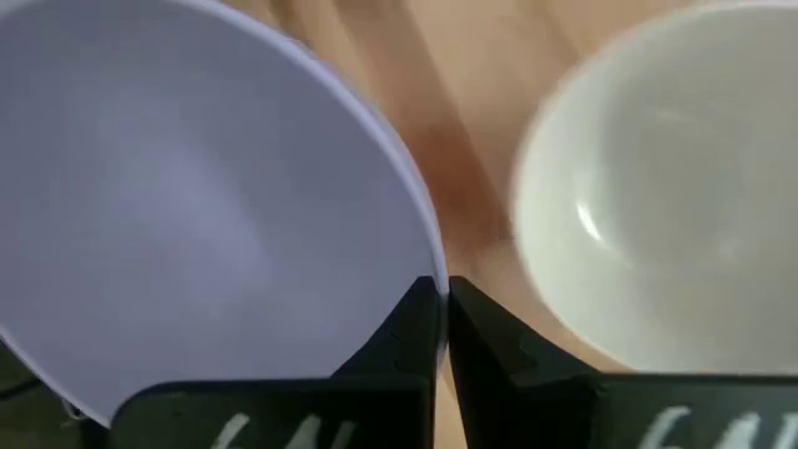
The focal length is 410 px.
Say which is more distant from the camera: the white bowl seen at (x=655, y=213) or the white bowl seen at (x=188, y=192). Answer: It's the white bowl seen at (x=655, y=213).
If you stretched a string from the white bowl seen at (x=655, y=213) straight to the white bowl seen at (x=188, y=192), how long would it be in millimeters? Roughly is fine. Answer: I'd say 234 millimeters.
